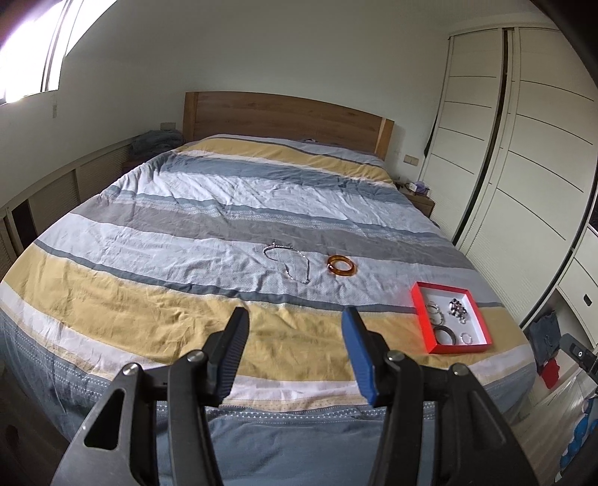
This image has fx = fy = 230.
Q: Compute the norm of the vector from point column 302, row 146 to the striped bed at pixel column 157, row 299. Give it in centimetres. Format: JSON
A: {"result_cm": 152.0}
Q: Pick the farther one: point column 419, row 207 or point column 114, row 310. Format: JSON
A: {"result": "point column 419, row 207"}
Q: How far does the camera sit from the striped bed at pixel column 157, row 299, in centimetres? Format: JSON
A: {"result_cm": 40.1}
